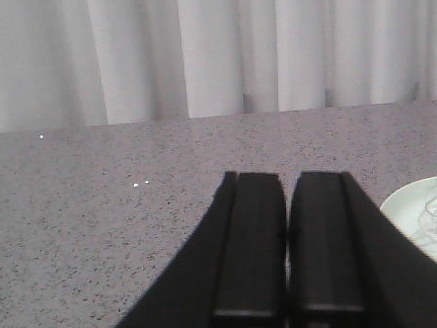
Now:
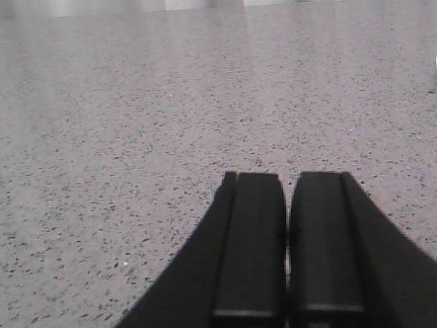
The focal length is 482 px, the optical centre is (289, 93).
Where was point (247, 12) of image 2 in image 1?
[192, 125]
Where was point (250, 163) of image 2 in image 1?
out of view
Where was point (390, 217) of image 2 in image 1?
out of view
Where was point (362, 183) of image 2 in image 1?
out of view
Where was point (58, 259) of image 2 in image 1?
out of view
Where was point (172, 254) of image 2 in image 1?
out of view
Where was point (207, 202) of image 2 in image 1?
out of view
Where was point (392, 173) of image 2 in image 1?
out of view
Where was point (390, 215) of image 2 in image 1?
out of view
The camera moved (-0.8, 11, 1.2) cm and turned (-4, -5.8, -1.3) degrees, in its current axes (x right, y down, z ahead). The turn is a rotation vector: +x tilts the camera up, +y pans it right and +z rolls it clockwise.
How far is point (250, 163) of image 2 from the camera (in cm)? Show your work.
In image 1: out of view, so can't triangulate
Depth ≈ 30.0 cm
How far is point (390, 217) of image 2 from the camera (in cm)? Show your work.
In image 1: out of view, so can't triangulate
Depth ≈ 24.3 cm
